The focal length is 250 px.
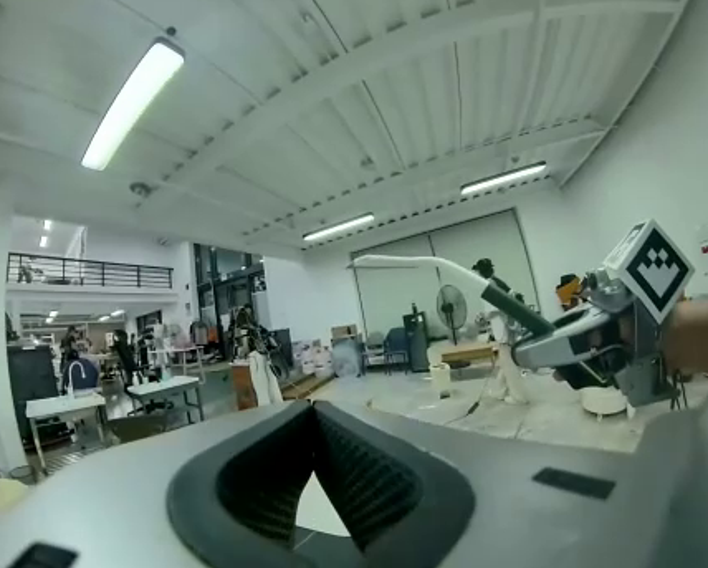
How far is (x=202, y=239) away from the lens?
10.818ft

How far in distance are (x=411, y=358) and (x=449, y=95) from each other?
13.392ft

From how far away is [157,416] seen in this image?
158.4 centimetres

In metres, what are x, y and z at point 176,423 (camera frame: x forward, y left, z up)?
(2.353, 2.109, -1.745)

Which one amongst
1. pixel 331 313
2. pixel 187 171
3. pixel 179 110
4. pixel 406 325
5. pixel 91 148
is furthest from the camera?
pixel 331 313

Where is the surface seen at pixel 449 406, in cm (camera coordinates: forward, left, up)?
(280.1, -116.3, -144.6)

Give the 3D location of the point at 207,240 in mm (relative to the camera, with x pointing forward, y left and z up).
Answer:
(3423, 2252, 677)

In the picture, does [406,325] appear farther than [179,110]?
Yes

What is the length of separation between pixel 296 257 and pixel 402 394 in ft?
10.753

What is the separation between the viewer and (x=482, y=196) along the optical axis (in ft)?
15.176

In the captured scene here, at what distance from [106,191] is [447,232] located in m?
5.481

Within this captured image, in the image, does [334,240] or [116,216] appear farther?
[334,240]

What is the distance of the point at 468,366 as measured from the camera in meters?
4.253

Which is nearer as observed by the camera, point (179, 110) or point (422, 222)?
point (179, 110)

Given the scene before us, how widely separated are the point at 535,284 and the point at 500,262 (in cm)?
77.3

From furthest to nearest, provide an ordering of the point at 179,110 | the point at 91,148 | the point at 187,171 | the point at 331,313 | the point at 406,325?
1. the point at 331,313
2. the point at 406,325
3. the point at 187,171
4. the point at 179,110
5. the point at 91,148

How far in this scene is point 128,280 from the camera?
4.301m

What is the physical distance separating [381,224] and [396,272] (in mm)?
1025

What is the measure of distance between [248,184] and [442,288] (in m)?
3.802

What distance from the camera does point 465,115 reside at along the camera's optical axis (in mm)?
2189

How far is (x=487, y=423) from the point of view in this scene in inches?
86.78

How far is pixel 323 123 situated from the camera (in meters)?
1.993

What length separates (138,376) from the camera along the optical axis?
6.651 feet
